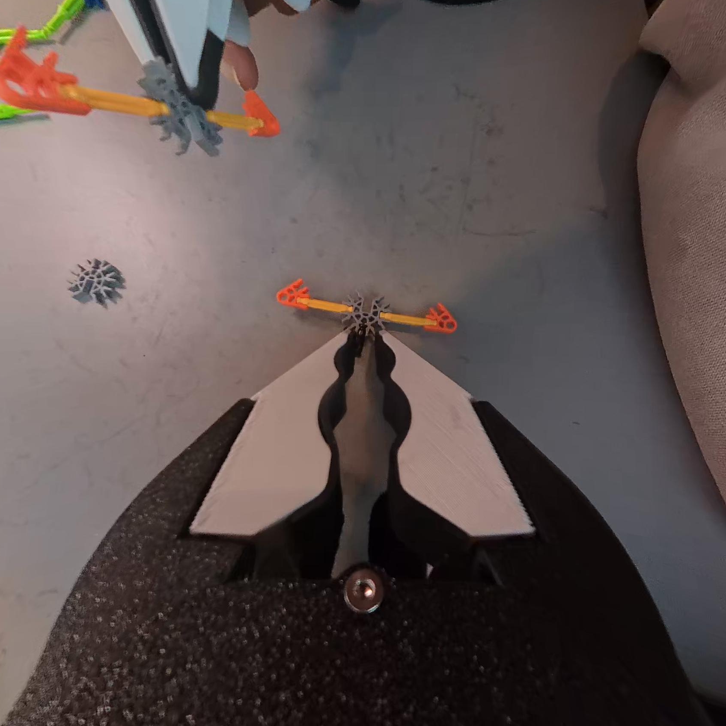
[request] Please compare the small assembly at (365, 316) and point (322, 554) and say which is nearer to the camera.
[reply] Point (322, 554)
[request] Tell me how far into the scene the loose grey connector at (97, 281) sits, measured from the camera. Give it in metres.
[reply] About 0.168 m
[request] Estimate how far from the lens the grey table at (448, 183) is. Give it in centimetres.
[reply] About 18.0 cm
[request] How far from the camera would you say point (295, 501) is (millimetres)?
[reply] About 69 mm
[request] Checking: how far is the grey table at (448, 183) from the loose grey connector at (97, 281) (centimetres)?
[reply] About 17.9 cm
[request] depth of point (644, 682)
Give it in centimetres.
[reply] About 4.4 cm
